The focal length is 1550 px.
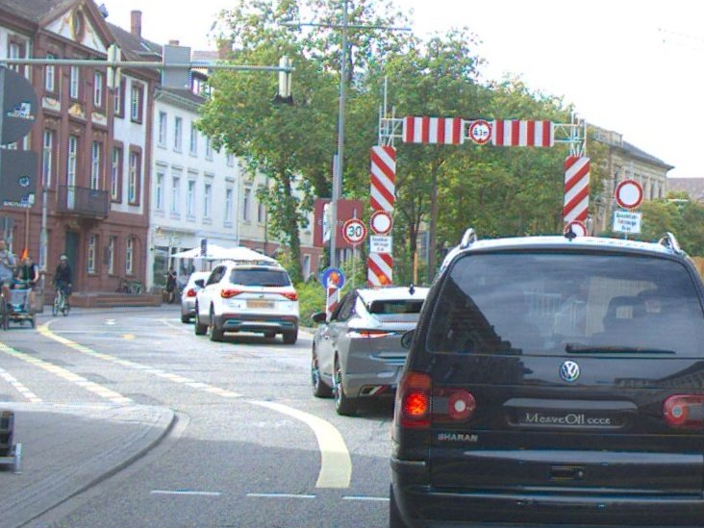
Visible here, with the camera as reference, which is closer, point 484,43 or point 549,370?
point 549,370

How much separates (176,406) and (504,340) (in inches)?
514

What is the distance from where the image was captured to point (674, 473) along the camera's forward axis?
6.90 m

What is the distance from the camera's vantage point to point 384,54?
6052cm

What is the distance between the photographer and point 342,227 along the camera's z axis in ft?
156

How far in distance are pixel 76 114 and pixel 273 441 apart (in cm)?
5658

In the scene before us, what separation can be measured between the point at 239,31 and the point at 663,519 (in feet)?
186

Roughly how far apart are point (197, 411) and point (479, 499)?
1244 centimetres

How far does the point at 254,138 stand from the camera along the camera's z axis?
54715 millimetres

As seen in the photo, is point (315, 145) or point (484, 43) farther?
point (484, 43)

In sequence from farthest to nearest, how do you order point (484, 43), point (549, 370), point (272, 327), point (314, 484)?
point (484, 43) > point (272, 327) > point (314, 484) > point (549, 370)

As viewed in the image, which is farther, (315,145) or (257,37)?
(257,37)

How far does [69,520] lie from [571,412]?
4.21 meters

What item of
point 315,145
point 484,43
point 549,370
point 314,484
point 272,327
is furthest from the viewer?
point 484,43

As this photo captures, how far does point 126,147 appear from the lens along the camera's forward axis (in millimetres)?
76977

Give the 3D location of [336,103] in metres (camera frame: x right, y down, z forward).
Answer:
(-0.52, -5.45, 56.18)

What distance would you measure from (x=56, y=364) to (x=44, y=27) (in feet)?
140

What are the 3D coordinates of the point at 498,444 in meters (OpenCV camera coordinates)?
(0.66, 0.77, 6.93)

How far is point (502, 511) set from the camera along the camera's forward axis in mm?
6878

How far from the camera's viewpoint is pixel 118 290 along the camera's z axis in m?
75.2

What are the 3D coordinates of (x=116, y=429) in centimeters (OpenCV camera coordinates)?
(-229, 156, 1574)

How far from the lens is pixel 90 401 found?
20468mm

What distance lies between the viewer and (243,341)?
3349cm
